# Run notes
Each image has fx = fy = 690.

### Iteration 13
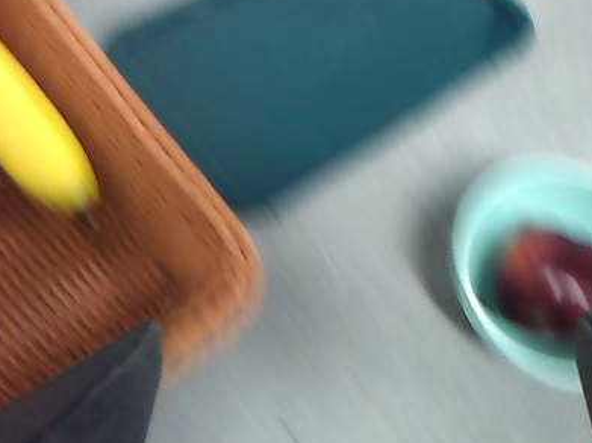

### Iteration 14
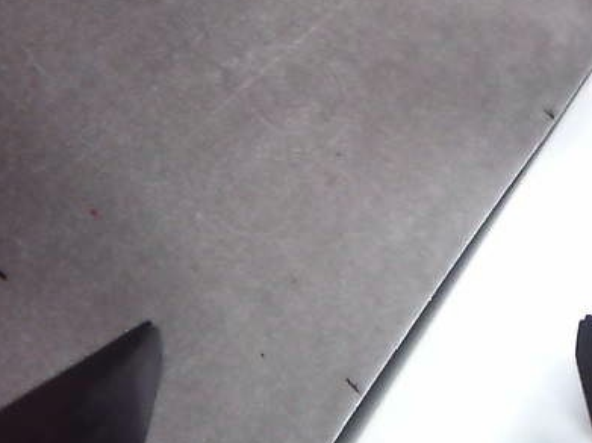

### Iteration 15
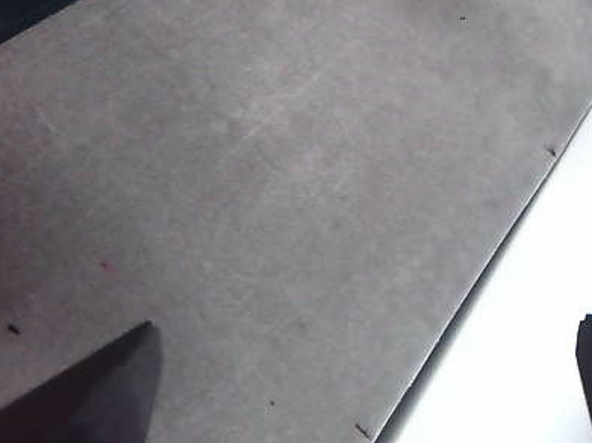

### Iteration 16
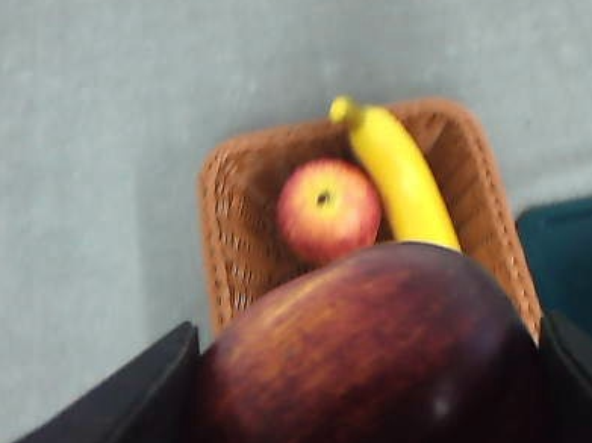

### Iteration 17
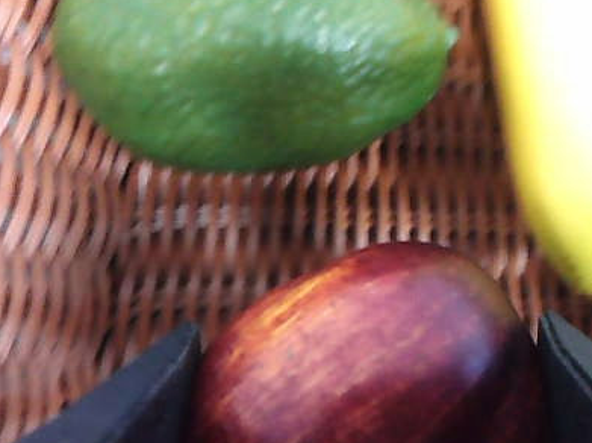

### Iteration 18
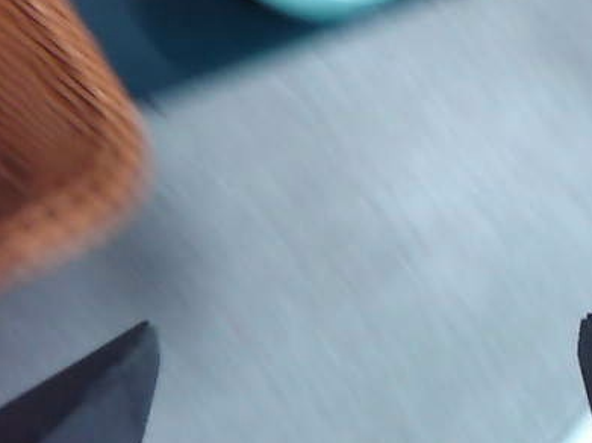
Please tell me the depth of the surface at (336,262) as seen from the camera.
13.2 inches

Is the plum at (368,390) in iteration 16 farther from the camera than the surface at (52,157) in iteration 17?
No

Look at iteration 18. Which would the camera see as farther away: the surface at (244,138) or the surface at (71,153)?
The surface at (244,138)

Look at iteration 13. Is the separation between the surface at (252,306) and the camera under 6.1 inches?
No

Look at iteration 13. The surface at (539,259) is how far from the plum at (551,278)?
0.5 inches

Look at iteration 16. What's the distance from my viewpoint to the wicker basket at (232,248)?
18.1 inches

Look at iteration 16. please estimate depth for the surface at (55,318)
20.3 inches

